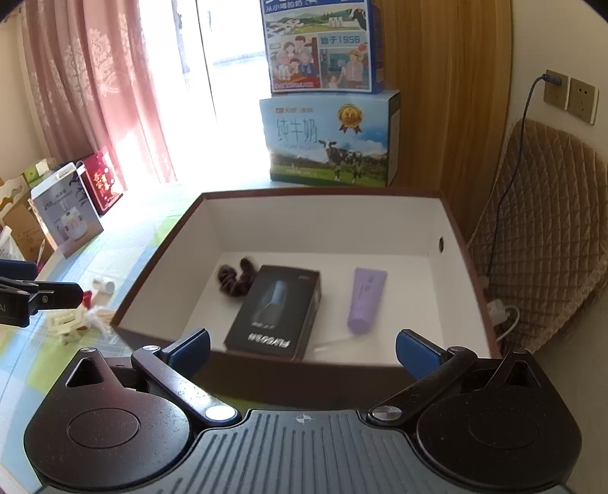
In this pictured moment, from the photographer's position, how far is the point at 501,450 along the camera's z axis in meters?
0.037

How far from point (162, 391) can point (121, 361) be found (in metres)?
0.025

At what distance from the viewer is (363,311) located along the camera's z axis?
0.321 meters

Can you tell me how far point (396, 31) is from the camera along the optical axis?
45.1cm

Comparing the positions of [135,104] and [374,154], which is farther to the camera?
[135,104]

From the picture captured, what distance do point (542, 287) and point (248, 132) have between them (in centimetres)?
165.9

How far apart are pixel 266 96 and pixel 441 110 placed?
1.397ft

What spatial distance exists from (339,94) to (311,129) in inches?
3.54

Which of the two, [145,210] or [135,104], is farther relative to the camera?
[135,104]

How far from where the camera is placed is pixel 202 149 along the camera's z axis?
1.607 m

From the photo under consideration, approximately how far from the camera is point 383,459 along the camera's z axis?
0.043 meters

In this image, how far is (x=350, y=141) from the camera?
1.614 feet

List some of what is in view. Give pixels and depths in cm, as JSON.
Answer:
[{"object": "bottle", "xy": [103, 285], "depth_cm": 40.7}, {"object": "scrunchie", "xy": [235, 282], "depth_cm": 36.6}]

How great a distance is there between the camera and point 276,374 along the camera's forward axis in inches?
8.07

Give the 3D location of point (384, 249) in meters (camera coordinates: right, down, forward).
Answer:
(0.120, -0.020, 0.410)

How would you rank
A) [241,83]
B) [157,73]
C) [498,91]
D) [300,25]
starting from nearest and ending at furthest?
[300,25]
[498,91]
[157,73]
[241,83]

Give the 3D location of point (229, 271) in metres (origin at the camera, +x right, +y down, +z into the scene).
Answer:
(-0.099, 0.012, 0.378)

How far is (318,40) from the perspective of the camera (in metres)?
0.409
